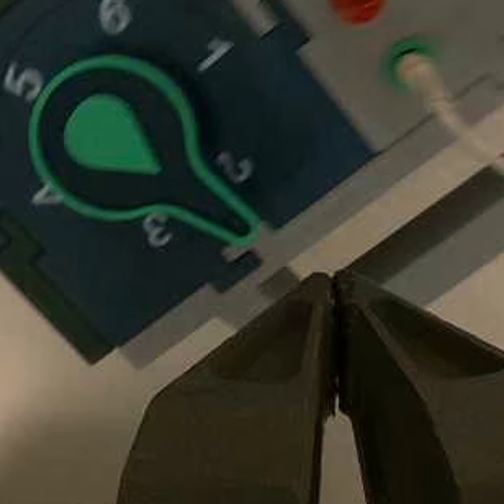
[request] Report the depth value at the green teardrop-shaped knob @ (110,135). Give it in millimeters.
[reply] 173
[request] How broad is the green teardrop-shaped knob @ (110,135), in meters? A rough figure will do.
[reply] 0.02
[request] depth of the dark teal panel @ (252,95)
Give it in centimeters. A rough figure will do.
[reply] 19
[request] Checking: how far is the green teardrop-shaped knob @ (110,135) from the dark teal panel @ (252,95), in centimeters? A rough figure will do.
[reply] 4
